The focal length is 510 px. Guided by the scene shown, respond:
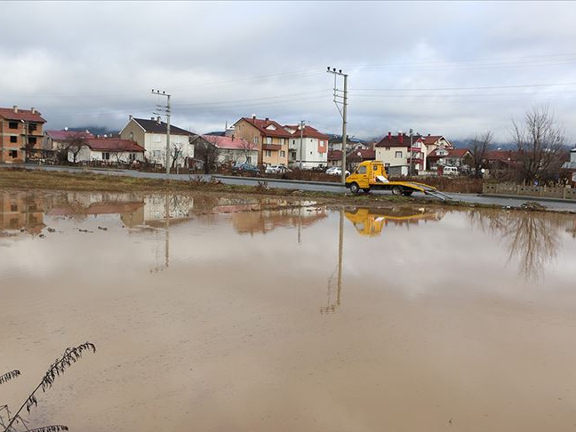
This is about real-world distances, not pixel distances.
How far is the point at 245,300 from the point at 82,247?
562cm

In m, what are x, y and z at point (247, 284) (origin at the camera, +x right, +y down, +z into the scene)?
(-0.74, 1.24, 9.23)

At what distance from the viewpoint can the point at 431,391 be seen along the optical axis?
17.5 ft

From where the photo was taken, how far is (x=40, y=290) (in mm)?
8194

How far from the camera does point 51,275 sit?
919cm

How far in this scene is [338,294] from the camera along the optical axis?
8.77 metres

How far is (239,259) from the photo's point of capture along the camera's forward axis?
37.5ft

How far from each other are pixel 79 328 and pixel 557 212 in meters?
24.7

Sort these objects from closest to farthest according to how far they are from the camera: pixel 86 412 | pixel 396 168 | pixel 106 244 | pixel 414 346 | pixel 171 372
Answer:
pixel 86 412 → pixel 171 372 → pixel 414 346 → pixel 106 244 → pixel 396 168

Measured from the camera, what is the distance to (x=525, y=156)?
128ft

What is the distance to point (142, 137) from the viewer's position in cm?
7677

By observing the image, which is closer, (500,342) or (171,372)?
(171,372)

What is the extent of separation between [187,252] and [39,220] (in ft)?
23.9

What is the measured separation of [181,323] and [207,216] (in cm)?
1277

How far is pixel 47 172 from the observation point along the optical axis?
42.1m

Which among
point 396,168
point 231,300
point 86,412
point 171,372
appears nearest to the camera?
point 86,412

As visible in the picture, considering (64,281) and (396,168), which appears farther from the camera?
(396,168)

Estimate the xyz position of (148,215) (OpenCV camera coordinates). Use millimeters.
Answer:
(-5277, -16, 19005)

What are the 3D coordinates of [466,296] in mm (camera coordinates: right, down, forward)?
(3111, 1410, 9090)

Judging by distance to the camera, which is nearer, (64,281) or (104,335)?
(104,335)

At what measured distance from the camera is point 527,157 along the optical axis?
38.9 m

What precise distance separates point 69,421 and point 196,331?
2374 mm

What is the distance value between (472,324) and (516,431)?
116 inches
